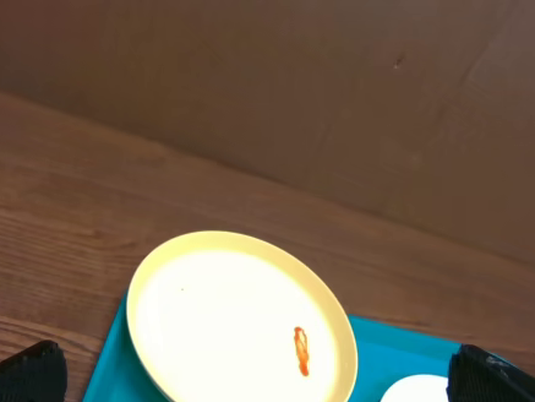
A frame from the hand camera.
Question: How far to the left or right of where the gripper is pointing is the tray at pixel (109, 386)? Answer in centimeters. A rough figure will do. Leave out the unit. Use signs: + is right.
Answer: -9

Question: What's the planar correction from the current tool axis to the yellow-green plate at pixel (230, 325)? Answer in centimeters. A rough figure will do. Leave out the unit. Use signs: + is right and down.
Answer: [-2, 14]

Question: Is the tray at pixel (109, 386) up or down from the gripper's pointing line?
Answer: down

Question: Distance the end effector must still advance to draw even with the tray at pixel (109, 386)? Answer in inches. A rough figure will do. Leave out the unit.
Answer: 4

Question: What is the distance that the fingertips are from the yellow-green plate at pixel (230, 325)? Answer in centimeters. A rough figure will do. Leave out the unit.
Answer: 23

